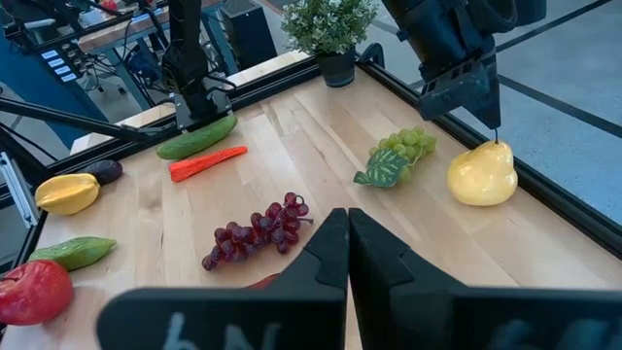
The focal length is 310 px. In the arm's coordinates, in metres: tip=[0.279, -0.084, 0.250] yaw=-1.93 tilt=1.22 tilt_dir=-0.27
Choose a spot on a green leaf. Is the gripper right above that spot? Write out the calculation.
Green leaf: at (385, 164)
Spot straight below the gripper: below the picture
Offset right in the picture ≈ 0.045 m
Offset up in the picture ≈ 0.257 m
Picture right, in the arm's axes = (cos(yaw), sin(yaw)) = (cos(-1.93), sin(-1.93)) = (-0.352, -0.936)
Picture up, in the arm's axes = (-sin(yaw), cos(yaw)) = (0.936, -0.352)
Move = offset right × picture right + offset up × picture up = 0.045 × (-0.352, -0.936) + 0.257 × (0.936, -0.352) = (0.225, -0.133) m
Goal = tip + move = (0.279, -0.084) + (0.225, -0.133) = (0.504, -0.217) m
Distance to move = √(0.225² + (-0.133)²) = 0.261 m
Lined up (within 0.02 m)? 0.261 ≥ 0.02, so no
